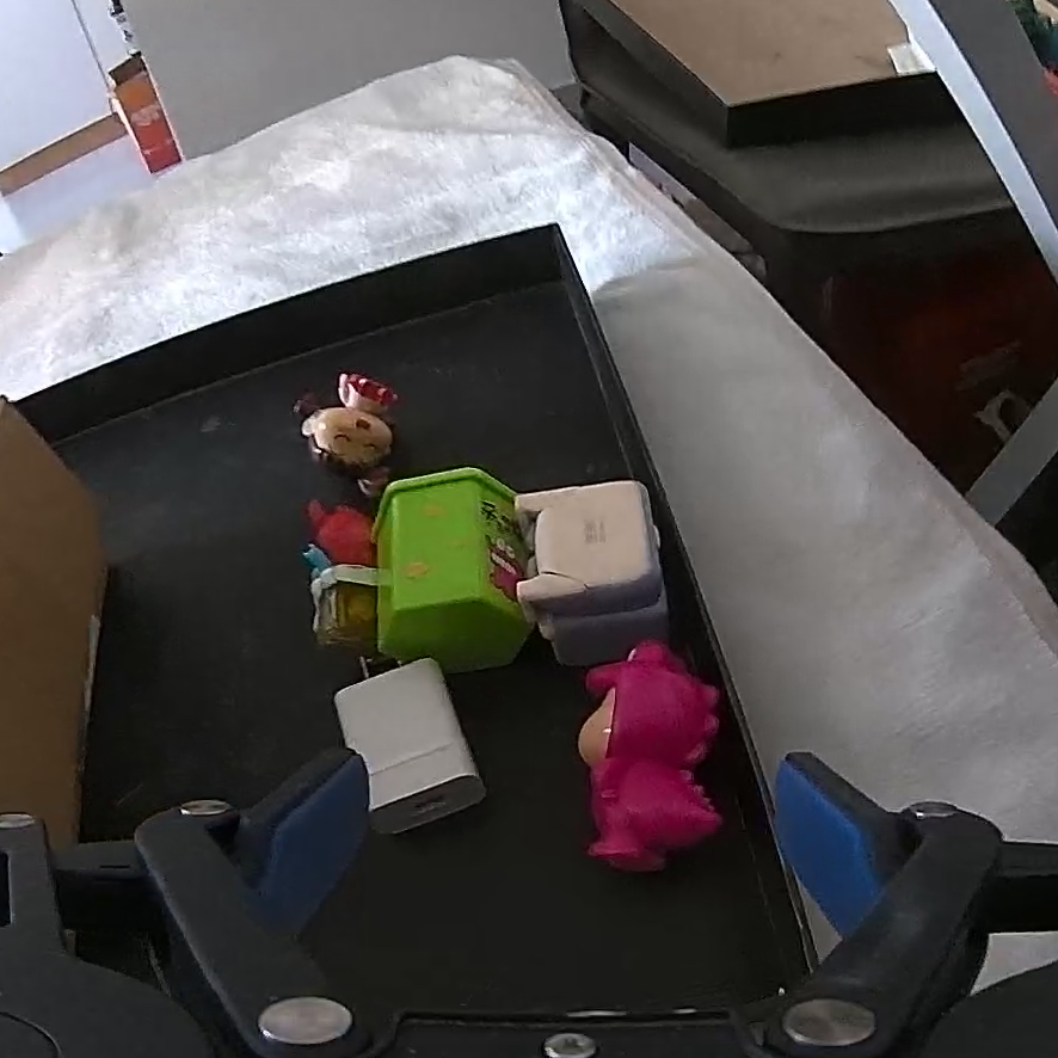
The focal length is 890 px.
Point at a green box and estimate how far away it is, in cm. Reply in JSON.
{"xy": [449, 542], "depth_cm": 26.2}
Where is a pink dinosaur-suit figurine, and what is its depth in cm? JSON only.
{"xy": [654, 725], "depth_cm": 23.0}
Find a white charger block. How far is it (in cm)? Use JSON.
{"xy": [397, 720], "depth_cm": 25.5}
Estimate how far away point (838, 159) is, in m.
0.49
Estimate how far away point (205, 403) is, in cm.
39.7
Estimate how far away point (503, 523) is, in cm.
27.2
